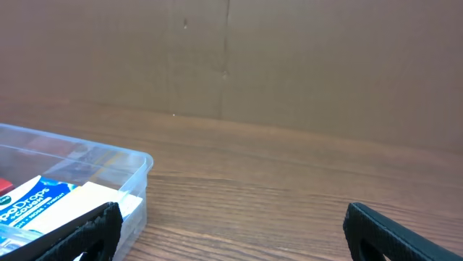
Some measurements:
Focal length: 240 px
is the box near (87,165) on the gripper's right side
Nope
How far is it, along the gripper's heading, from the fingertips to the box? (Unit: cm) Tell me briefly.
That'd be 18.8 cm.
